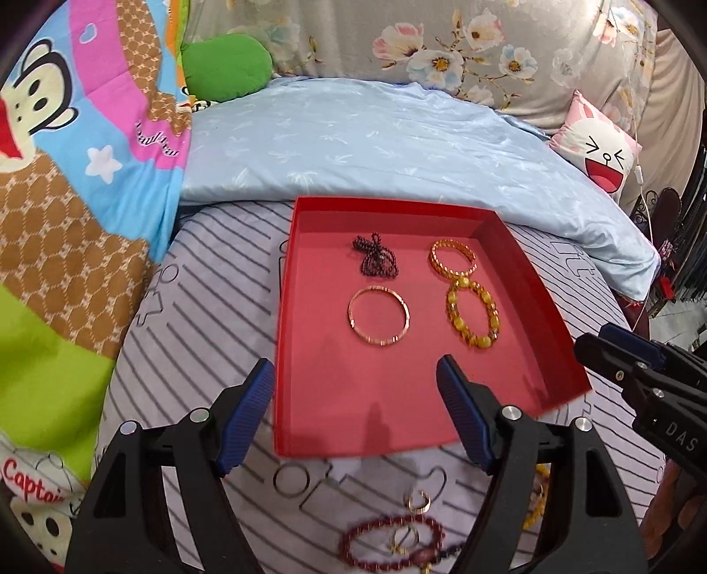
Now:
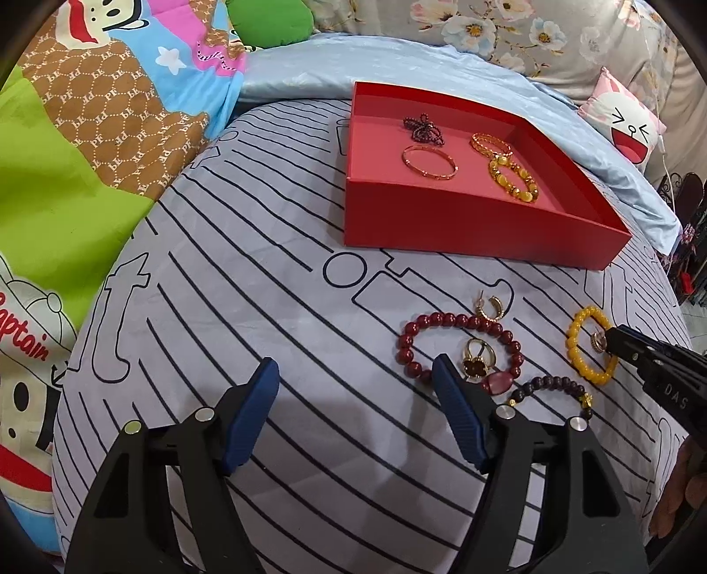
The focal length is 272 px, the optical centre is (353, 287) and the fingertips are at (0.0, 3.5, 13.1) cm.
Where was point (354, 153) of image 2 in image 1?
[294, 318]
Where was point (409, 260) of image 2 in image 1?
[348, 466]
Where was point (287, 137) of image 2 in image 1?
[227, 283]
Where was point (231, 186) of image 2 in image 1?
[177, 371]
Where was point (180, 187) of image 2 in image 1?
[131, 356]
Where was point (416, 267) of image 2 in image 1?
[353, 473]
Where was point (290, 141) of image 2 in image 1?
[229, 290]
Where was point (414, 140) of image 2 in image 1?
[363, 274]
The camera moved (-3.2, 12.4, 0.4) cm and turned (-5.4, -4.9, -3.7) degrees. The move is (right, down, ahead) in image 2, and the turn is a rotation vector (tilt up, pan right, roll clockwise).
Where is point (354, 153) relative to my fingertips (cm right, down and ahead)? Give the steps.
Match in image 1: (294, 318)
Lens distortion: too large to triangulate
Depth by eye: about 23.0 cm
Right of the camera: about 0.0 cm
Down from the camera: about -12.3 cm
From the fingertips = (right, down, depth) - fingertips = (0.0, -12.3, 23.0) - (0.0, 3.5, 13.1) = (0.0, -15.8, 9.9) cm
Would closing now pinch that exact spot? no
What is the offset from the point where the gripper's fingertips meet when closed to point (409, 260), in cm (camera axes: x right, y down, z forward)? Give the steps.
Match in image 1: (348, 466)
Lens distortion: too large to triangulate
Depth by eye: about 16.4 cm
Right of the camera = (x - centre x) * depth / focal length = (409 - 353) * 16.4 / 272 = 3.4 cm
Down from the camera = (y - centre y) * depth / focal length = (260 - 287) * 16.4 / 272 = -1.6 cm
From the fingertips = (right, down, depth) - fingertips = (3.4, -1.6, 16.4) - (0.0, 3.5, 13.1) = (3.4, -5.1, 3.3) cm
Would closing now pinch that exact spot? no
